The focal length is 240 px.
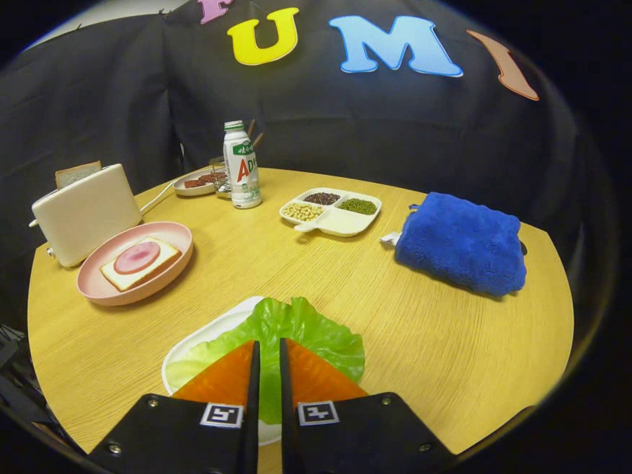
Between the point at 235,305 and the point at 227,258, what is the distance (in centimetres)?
9.6

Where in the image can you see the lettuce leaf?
[301, 326]

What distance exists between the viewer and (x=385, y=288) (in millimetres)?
248

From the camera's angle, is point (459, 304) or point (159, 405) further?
point (459, 304)

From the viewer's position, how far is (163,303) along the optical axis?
224 millimetres

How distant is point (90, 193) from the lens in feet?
0.911

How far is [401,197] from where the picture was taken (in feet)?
1.539

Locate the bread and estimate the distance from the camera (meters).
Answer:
[140, 263], 0.261 meters

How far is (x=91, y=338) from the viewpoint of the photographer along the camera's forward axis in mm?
155

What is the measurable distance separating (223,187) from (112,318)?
0.395 metres

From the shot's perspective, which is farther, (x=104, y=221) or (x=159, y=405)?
(x=104, y=221)

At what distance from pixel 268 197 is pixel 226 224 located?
13.7 centimetres

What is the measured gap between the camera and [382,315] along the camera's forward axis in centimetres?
21.5

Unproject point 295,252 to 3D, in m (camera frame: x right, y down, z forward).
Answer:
(-0.027, 0.024, 0.313)

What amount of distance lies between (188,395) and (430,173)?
66.4 cm

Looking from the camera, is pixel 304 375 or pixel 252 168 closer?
pixel 304 375

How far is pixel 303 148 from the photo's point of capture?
67.4cm

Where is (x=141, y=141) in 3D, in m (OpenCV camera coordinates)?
(-0.740, -0.514, 0.754)

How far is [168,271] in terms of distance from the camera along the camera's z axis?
0.785 feet
